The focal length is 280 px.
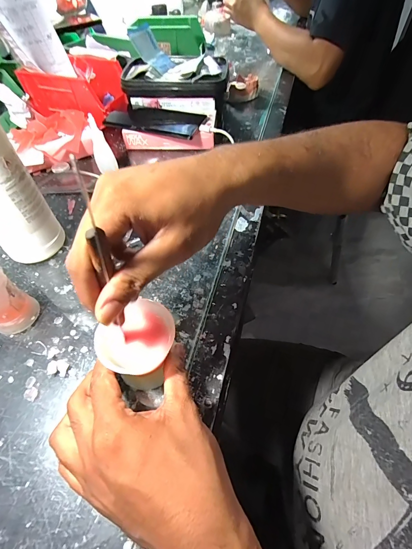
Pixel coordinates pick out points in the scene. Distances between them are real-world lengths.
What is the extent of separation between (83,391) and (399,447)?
235mm

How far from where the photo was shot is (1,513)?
0.667 ft

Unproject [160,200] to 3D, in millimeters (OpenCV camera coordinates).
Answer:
(-27, -44, 169)

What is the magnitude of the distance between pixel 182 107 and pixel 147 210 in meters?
0.421

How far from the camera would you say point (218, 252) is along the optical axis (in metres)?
0.345

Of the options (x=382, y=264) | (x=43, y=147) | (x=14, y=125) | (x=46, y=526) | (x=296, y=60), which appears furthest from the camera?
(x=382, y=264)

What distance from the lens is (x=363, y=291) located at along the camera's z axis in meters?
1.220

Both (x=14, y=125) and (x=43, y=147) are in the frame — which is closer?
(x=43, y=147)

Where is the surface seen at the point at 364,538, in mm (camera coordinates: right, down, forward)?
(118, 197, 212)

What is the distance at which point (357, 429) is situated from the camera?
0.820 ft

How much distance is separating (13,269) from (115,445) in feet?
0.876

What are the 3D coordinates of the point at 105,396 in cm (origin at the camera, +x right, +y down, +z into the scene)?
(-6.8, 8.3, 19.2)

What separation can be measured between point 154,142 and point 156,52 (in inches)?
7.42

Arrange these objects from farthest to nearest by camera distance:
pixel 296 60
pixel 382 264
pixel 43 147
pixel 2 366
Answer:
1. pixel 382 264
2. pixel 296 60
3. pixel 43 147
4. pixel 2 366

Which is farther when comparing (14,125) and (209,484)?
(14,125)

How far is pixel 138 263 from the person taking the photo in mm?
179

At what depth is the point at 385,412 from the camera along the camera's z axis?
225mm

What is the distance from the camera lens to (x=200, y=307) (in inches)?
11.79

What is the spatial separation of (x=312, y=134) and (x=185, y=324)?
0.690 feet

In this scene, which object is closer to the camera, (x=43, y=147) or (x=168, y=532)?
(x=168, y=532)

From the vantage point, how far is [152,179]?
0.564 ft

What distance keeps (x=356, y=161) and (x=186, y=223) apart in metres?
0.185

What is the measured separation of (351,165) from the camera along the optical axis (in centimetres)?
26.0
